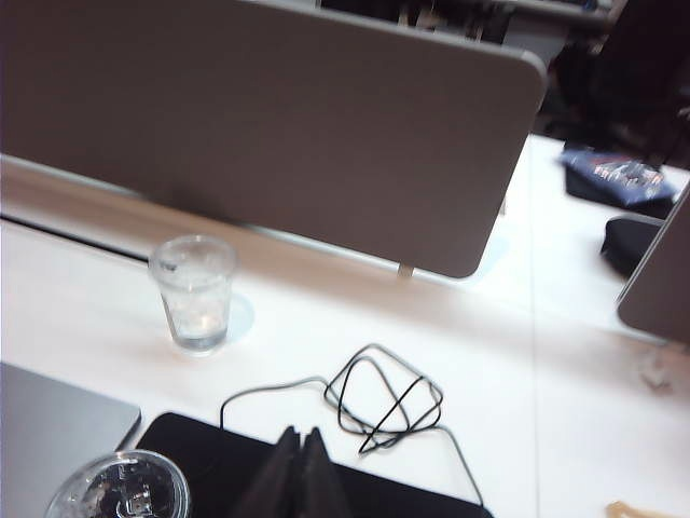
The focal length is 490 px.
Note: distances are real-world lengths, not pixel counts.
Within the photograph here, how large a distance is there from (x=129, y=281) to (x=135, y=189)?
8.04 inches

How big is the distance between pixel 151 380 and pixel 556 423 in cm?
48.0

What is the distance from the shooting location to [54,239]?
735 millimetres

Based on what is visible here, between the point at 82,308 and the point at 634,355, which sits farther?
the point at 634,355

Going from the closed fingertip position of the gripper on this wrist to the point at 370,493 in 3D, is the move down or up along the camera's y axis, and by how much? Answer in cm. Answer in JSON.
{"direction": "down", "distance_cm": 19.8}

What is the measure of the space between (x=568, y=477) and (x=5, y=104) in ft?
3.160

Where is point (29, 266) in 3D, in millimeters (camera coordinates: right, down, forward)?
(-447, 12, 684)

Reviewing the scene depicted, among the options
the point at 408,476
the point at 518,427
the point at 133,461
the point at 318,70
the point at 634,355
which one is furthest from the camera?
the point at 634,355

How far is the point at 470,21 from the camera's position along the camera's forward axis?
11.371ft

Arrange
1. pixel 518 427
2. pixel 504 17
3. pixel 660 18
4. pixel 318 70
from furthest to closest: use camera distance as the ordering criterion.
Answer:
pixel 504 17 > pixel 660 18 > pixel 318 70 > pixel 518 427

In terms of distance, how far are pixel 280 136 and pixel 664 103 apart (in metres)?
2.914

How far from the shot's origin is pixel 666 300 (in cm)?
67.0

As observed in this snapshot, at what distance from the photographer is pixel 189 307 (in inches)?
21.33

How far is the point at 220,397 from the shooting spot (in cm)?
55.9

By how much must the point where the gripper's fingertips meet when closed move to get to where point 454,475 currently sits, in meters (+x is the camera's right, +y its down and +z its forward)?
(0.118, 0.193, 0.426)

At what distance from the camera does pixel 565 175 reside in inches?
44.90

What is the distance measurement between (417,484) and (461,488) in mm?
47

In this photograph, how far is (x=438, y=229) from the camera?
70.3 cm

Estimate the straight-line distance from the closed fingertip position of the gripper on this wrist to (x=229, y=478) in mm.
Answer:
442

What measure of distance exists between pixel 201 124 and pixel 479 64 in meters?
0.393

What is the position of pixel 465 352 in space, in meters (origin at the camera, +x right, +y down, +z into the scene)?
(0.154, 0.128, 0.663)

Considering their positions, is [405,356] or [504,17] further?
[504,17]

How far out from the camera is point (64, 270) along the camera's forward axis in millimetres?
686

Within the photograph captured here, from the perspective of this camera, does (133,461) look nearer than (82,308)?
Yes

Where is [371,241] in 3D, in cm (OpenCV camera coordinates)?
(3.1, -2.5, 74.6)

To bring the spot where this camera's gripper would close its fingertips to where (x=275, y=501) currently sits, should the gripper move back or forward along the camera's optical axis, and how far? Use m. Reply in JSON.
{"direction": "back", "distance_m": 0.017}

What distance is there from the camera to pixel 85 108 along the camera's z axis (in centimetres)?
75.0
